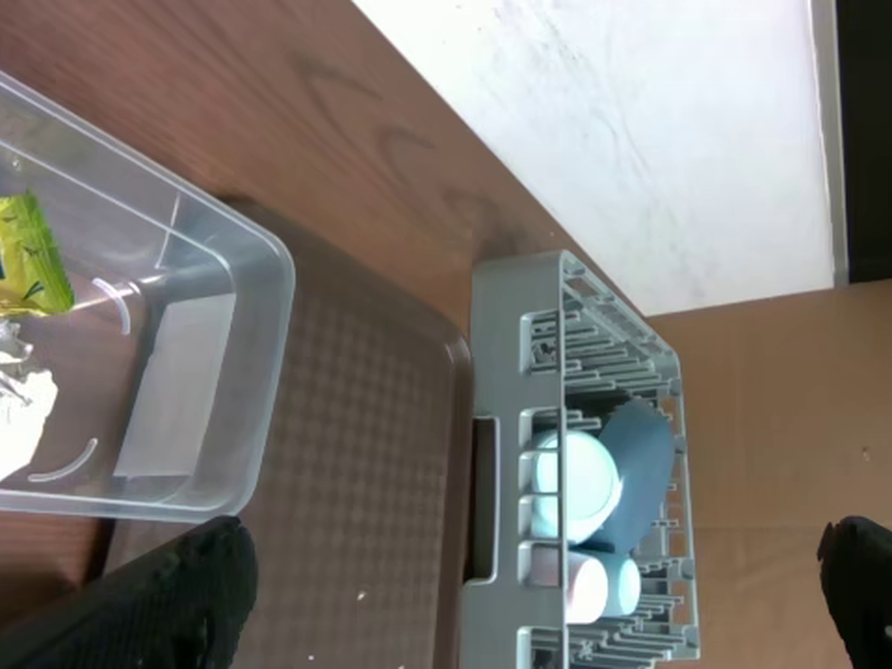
the green-yellow wrapper @ column 0, row 272 L/R of the jaws	Left
fingertip-to-brown tray @ column 355, row 511 distance	38.1 centimeters
the green-yellow wrapper @ column 0, row 272 approach depth from the jaw tips	14.3 centimeters
